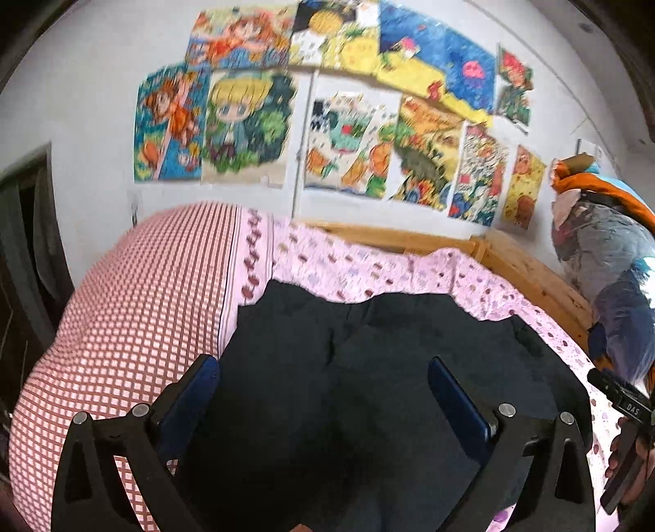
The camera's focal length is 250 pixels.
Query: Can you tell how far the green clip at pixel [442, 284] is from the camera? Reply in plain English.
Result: The camera can't see the green clip from here.
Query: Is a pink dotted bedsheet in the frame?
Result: yes
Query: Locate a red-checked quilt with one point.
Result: [131, 310]
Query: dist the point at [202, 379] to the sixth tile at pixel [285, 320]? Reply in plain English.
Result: I don't see the sixth tile anywhere in the frame.
